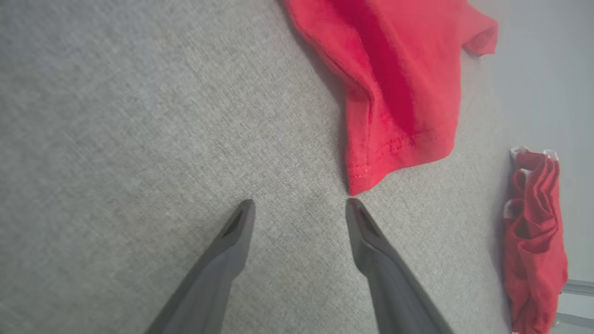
> Can you tell me which is farther away, point 224,91 or point 104,119?
Point 224,91.
> From point 41,83, how far is point 87,130 (m)? No need to be exact.
0.02m.
> Range to point 87,130 (m)? No need to be exact.
0.08m.
> distance camera point 41,83
Use m. No need to be exact.
0.07m.
> depth from camera for point 89,123
Use m. No need to be exact.
0.08m.
> Let me know the depth of point 183,260. Use m. No need to be exact.
0.09m.
